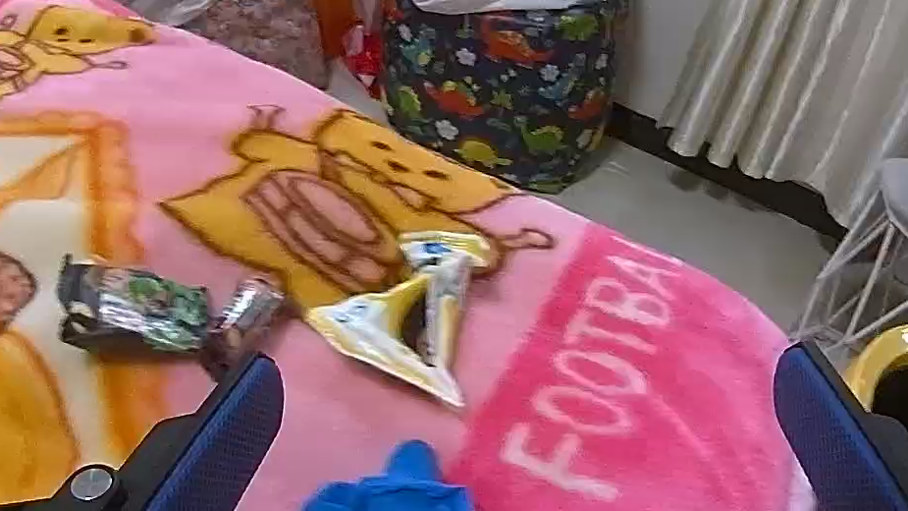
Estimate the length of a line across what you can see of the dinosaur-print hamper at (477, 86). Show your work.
Actual size ≈ 50.3 cm
Edge pixels: (384, 85), (613, 88)
Apparent size = sqrt((613 - 384)^2 + (88 - 85)^2) = 229 px
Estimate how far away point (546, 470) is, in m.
0.24
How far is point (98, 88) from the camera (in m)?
0.38
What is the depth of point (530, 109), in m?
1.19
